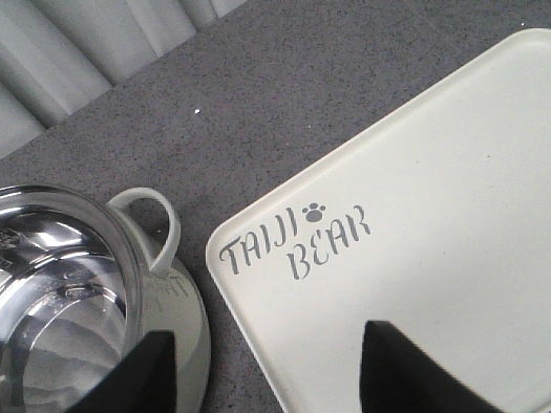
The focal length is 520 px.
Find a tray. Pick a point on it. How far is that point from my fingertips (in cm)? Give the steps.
Where the fingertips would meet: pixel (266, 357), depth ~ 12.0 cm
Tray: pixel (456, 224), depth ~ 42.8 cm
Forward = object depth - fingertip depth = 42.8 - 12.0 = 30.8 cm
Right of the fingertips ~ 15.6 cm
Down from the fingertips ~ -3.3 cm
Total distance = sqrt(forward**2 + right**2 + down**2) = sqrt(30.8**2 + 15.6**2 + (-3.3)**2) = 34.7 cm
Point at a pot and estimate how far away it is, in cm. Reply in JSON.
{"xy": [57, 283], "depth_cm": 45.9}
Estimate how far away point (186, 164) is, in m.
0.541
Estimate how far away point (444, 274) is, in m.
0.414
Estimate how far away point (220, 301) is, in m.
0.462
